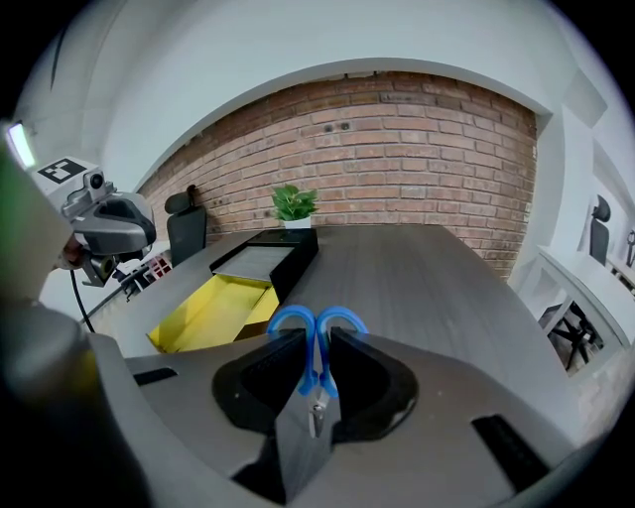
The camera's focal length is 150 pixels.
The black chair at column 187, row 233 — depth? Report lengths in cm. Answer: 84.2 cm
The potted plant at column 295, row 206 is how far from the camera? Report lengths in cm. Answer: 50.1 cm
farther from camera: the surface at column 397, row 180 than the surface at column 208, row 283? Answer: yes
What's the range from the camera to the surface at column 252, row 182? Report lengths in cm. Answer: 73.8 cm
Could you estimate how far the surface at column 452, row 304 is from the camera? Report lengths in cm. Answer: 22.9 cm
